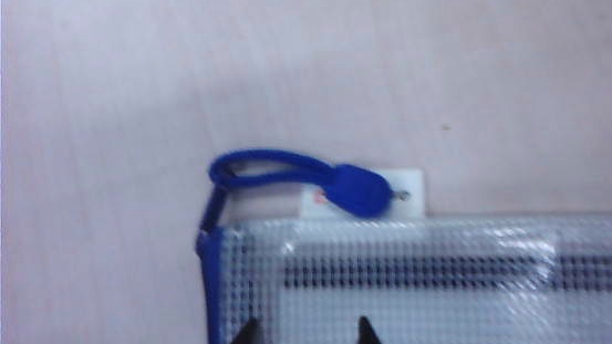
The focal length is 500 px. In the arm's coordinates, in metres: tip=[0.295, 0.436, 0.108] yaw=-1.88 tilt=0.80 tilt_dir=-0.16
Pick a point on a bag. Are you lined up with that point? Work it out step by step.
Bag: at (476, 309)
Where the gripper would land if it went straight down: (365, 297)
Gap right in the image: about 0.033 m
Gap up in the image: about -0.003 m
Image right, in the arm's axes = (cos(yaw), sin(yaw)) = (cos(-1.88), sin(-1.88)) = (-0.304, -0.953)
Image up, in the arm's axes = (-sin(yaw), cos(yaw)) = (0.953, -0.304)
Move = gap right * image right + gap up * image up = 0.033 * (-0.304, -0.953) + (-0.003) * (0.953, -0.304) = (-0.013, -0.031) m
New position = tip + move = (0.295, 0.436) + (-0.013, -0.031) = (0.282, 0.405) m
Distance to move = sqrt((-0.013)^2 + (-0.031)^2) = 0.034 m
Lined up (within 0.02 m)? 0.034 >= 0.02, so no
